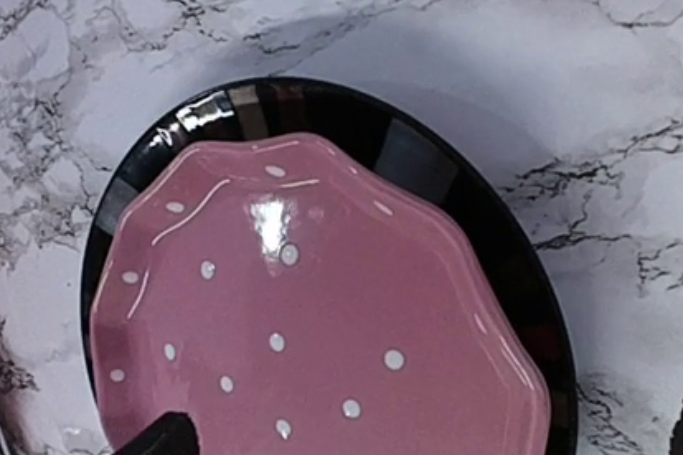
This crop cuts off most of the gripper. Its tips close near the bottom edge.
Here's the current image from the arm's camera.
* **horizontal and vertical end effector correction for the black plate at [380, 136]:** Left 1.7 cm; up 1.5 cm
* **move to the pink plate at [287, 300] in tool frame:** Left 4.9 cm; down 3.7 cm; forward 8.4 cm
